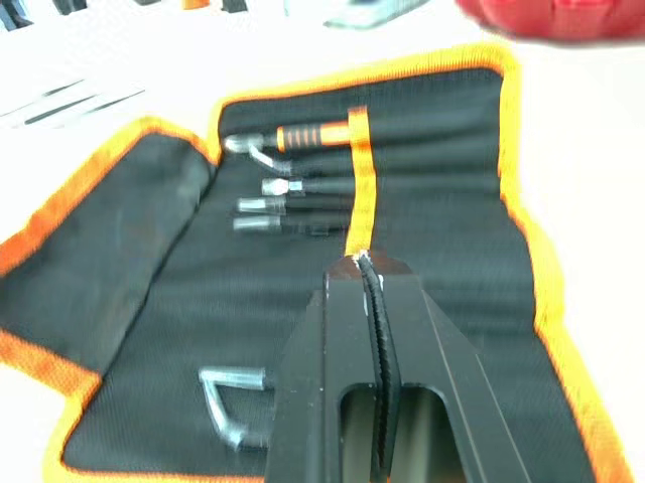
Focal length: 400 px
- Report the point-to-point distance between the surface at [544, 234] and the surface at [231, 215]. Use m. Leave out the unit.
= 0.141
- Please report the distance between the lens and the surface at [231, 215]. Use m. Leave out the unit.
= 0.202
- As seen in the photo, which lies farther from the camera: the surface at [565, 218] or the surface at [353, 345]?
= surface at [565, 218]
- Next: depth of the surface at [138, 76] minus depth of the surface at [109, 315]. Use m. Leave out the unit.
= 0.233
- Check: the surface at [423, 306] nearer than 0.1 m to camera?
= yes
- Measure how far the surface at [353, 345] and the surface at [565, 218] are from each other. Use m. Leave out the unit.
= 0.153
- What's the distance to the surface at [544, 234] from the camera position? Use m. Leave out the unit.
= 0.147
- Could you work out the distance between the surface at [423, 306] and the surface at [109, 315]? Use m. Leave out the unit.
= 0.138
